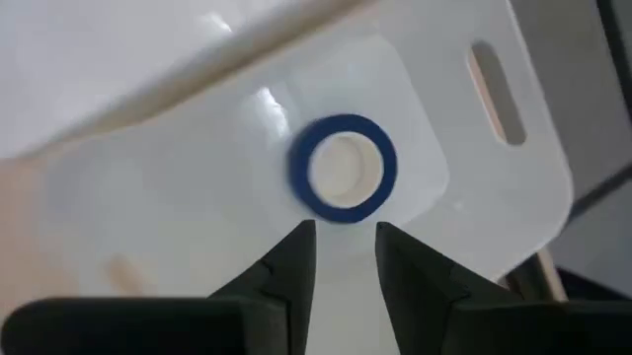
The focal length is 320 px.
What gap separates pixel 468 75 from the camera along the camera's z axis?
0.171m

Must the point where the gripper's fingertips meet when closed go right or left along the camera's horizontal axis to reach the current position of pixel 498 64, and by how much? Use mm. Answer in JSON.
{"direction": "right", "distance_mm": 77}

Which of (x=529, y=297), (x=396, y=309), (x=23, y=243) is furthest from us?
(x=529, y=297)

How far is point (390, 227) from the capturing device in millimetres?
98

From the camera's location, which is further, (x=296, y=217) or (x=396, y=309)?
(x=296, y=217)

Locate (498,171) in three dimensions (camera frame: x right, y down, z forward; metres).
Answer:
(0.104, -0.004, 0.184)

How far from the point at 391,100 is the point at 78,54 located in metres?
0.178

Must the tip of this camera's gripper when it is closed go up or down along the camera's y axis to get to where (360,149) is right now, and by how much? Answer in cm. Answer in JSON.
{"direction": "up", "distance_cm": 3.5}

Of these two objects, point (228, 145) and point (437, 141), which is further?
point (437, 141)

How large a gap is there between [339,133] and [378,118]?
1.73 inches

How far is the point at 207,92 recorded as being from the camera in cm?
18.3

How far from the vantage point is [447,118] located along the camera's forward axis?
20.0 centimetres

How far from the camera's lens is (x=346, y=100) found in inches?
7.91

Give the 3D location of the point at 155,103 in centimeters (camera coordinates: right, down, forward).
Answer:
(-9.1, -4.2, 17.9)

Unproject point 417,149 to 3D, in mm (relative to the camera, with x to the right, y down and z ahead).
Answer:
(67, -19, 216)

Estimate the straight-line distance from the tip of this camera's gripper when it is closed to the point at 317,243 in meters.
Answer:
0.102

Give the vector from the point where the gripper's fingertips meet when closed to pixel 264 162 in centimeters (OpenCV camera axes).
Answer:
(-4.3, -2.8, 8.5)

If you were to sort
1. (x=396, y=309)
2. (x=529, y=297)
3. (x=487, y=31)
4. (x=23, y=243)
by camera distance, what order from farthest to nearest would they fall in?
(x=529, y=297), (x=23, y=243), (x=487, y=31), (x=396, y=309)

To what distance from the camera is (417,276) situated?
70mm

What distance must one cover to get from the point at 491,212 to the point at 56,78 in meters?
0.247

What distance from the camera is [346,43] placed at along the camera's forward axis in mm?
195

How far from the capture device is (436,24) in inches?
6.49

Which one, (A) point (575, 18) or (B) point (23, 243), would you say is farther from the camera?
(A) point (575, 18)

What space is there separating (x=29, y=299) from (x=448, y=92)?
26.5 cm

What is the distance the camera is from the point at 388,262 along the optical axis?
0.287ft

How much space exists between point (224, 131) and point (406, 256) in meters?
0.140
